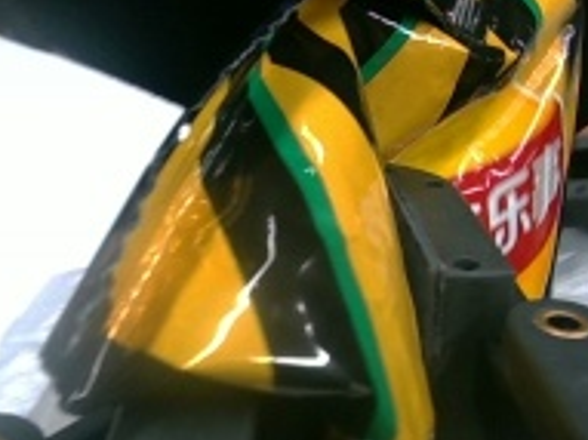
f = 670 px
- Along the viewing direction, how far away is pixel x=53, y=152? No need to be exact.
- around 37cm
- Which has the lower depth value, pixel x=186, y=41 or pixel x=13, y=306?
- pixel x=13, y=306
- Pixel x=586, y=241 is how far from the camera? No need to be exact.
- around 25cm
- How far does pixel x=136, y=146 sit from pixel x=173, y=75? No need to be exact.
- around 104cm
